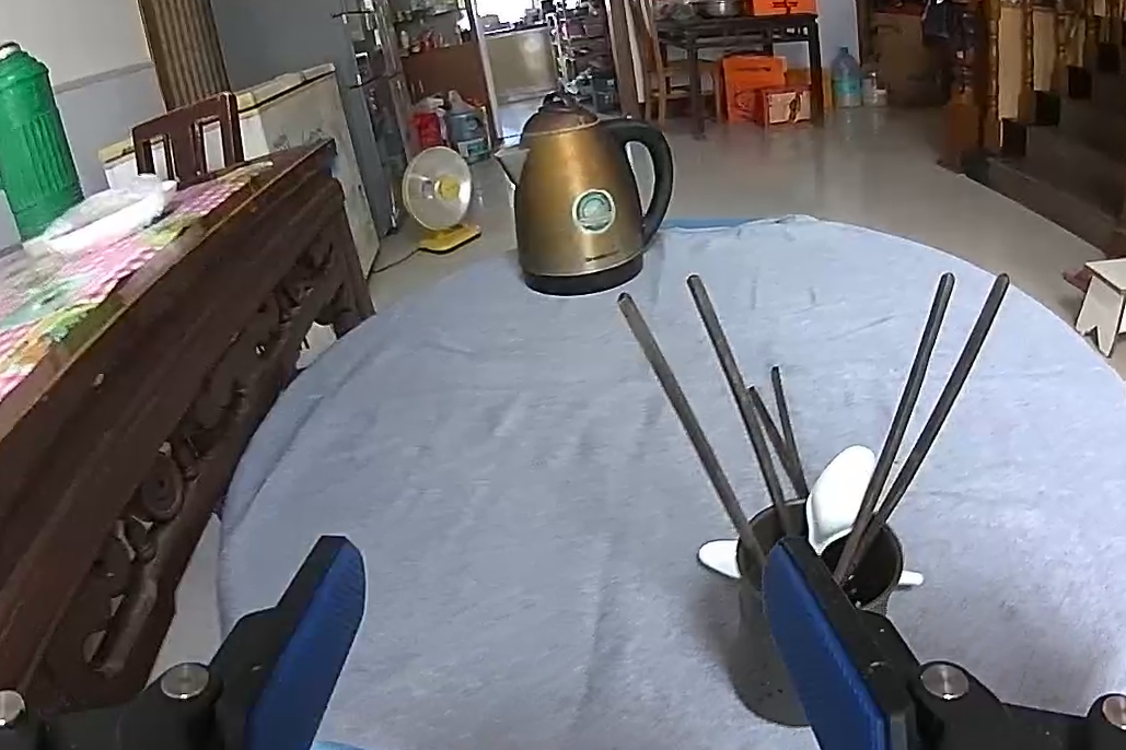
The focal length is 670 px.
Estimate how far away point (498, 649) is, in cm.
39.0
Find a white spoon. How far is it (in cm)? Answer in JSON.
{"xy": [835, 497], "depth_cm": 30.9}
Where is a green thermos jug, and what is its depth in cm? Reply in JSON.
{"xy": [26, 137], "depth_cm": 71.5}
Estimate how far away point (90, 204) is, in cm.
67.3
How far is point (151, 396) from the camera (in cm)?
48.6
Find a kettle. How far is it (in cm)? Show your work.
Location: (587, 235)
Edge pixels: (552, 293), (601, 118)
Size in pixels = sqrt((601 - 552)^2 + (293 - 118)^2) = 182 px
Actual size ≈ 22.0 cm
Depth = focal length * actual size / size in pixels = 670 * 22.0 / 182 = 81.0 cm
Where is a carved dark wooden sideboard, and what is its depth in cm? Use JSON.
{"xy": [33, 571], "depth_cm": 31.0}
